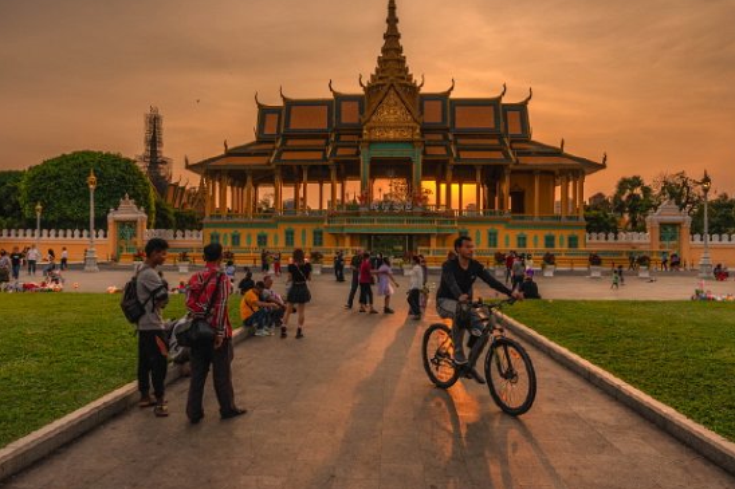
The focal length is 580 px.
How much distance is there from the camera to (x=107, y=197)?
185 feet

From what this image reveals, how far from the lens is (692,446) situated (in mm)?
5173

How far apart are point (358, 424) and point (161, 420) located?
6.59 feet

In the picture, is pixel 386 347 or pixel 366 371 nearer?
pixel 366 371

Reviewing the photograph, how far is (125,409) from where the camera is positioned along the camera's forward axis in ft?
20.4

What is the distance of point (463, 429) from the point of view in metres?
5.63

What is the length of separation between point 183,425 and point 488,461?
2943 millimetres

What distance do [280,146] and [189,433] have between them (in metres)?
46.8

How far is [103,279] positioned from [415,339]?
21.0 meters

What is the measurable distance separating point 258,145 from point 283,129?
10.5ft

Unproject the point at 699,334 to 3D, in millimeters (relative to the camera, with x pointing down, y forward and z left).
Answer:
(1587, 10434, -5867)

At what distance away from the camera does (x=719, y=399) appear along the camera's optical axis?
6.12 metres

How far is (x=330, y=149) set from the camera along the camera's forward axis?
160 ft

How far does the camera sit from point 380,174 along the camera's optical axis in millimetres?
53776

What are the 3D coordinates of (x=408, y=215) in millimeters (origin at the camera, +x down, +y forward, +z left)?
(-2194, 43174, -3002)

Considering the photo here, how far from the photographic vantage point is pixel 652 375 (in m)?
7.31

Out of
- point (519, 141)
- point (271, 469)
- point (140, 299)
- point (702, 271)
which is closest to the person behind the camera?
point (271, 469)

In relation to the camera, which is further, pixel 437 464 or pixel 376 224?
pixel 376 224

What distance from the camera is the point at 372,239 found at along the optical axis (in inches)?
1732

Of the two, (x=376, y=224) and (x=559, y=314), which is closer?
(x=559, y=314)

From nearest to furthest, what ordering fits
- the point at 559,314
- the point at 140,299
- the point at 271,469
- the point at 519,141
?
the point at 271,469, the point at 140,299, the point at 559,314, the point at 519,141

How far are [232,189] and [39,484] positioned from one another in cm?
5590

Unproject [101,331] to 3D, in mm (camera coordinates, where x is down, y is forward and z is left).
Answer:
(1554, 10311, 4761)
